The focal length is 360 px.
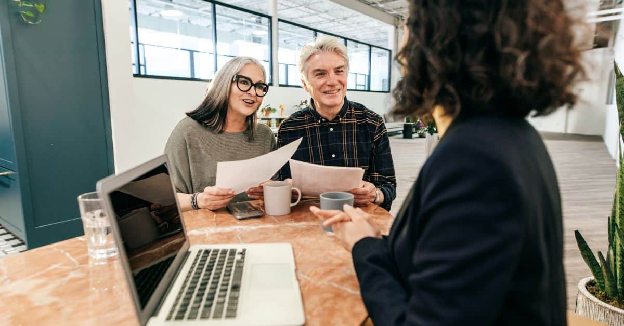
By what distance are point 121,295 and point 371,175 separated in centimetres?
134

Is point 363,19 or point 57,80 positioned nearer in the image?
point 57,80

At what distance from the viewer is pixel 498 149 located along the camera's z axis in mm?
455

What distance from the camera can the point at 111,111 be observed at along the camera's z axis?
330cm

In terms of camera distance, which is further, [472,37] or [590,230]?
[590,230]

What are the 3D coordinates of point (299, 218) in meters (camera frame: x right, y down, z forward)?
(-0.04, 0.20, 1.28)

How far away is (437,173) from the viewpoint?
1.61 ft

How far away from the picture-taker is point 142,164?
0.74 metres

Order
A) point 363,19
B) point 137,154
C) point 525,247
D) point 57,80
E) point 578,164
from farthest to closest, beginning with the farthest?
point 363,19 > point 578,164 > point 137,154 > point 57,80 > point 525,247

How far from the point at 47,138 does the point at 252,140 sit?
84.5 inches

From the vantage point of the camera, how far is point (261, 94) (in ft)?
6.00

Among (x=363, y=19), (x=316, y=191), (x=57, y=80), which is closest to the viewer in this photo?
(x=316, y=191)

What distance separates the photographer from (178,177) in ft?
5.70

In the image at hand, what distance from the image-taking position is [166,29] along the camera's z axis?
25.9 ft

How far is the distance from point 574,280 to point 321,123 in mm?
2070

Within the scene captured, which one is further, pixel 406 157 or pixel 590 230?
pixel 406 157

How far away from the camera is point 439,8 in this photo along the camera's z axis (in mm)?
525

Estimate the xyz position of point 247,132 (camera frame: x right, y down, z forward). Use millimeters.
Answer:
(-347, -166, 1913)

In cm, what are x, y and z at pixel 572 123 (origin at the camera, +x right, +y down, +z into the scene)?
(1007, -152, 1381)

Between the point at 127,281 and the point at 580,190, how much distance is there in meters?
5.83

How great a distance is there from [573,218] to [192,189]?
3.85 meters

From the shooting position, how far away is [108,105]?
328cm

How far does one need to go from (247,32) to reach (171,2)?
2.34 meters
